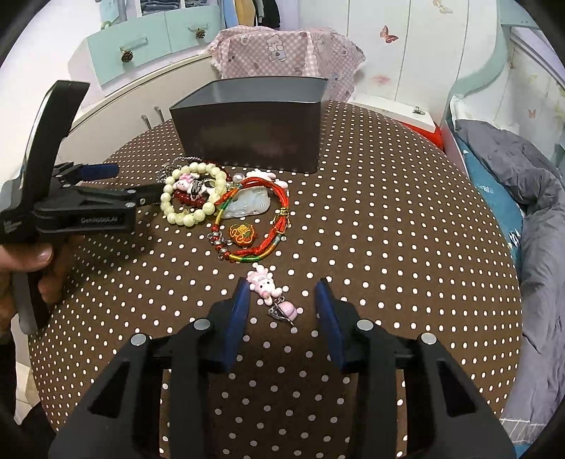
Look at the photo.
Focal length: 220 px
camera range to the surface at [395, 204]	0.165 meters
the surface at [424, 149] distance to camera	0.216 meters
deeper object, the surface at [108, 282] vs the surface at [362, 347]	The surface at [108, 282]
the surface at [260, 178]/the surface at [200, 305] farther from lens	The surface at [260, 178]
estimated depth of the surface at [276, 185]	0.163 meters
